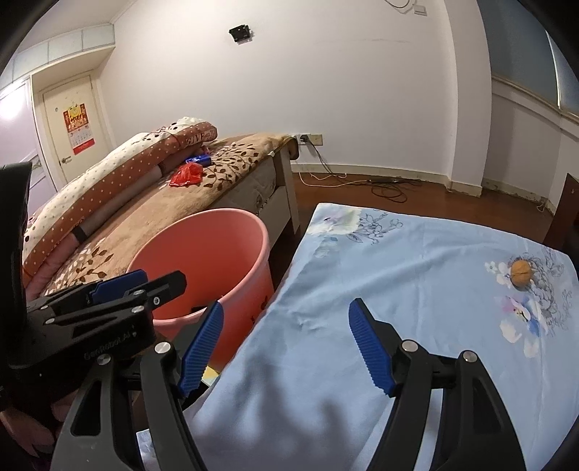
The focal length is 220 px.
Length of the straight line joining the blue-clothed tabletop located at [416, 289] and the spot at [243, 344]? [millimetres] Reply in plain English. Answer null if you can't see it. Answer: 197 mm or so.
